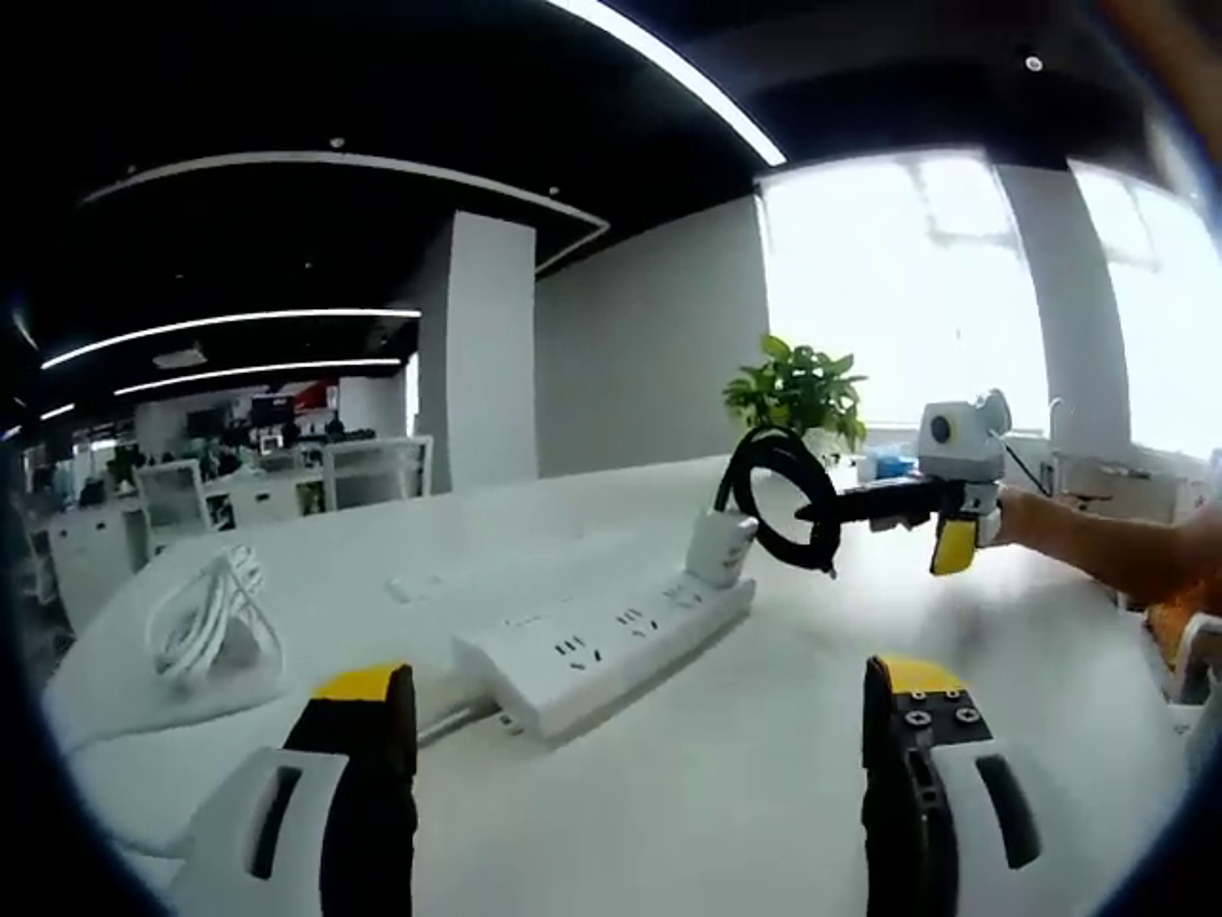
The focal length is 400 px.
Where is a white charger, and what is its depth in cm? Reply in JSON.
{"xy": [720, 549], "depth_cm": 26.9}
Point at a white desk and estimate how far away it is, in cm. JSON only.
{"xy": [764, 803], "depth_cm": 11.7}
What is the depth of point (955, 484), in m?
0.243
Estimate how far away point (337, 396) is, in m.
3.907
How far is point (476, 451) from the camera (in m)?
2.509
